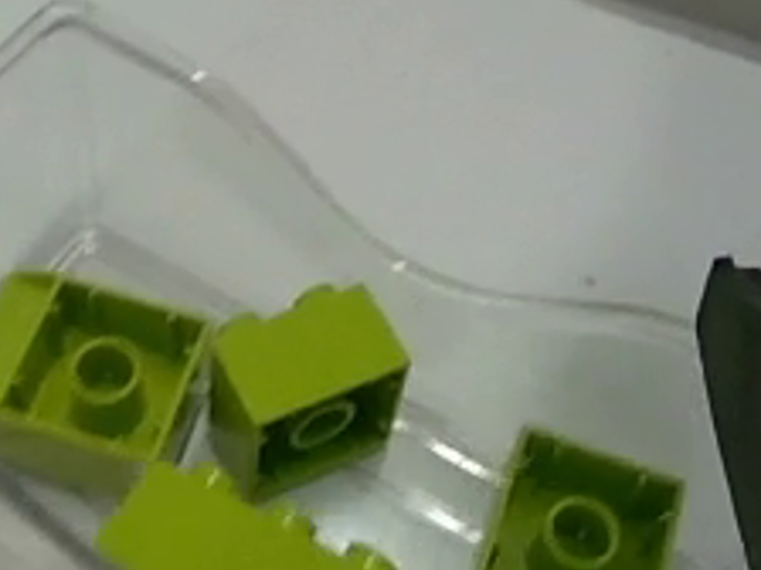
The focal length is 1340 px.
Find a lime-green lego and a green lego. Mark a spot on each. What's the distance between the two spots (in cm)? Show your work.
Lime-green lego: at (246, 568), depth ≈ 21.2 cm
Green lego: at (73, 381), depth ≈ 24.0 cm
Difference in the image plane ≈ 4.2 cm
Depth difference = 24.0 − 21.2 = 2.8 cm
Straight-line distance = √(difference in the image plane² + depth difference²) = √(4.2² + 2.8²) = 5.0 cm
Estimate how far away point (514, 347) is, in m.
0.28
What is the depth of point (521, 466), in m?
0.24
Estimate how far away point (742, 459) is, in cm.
13.5
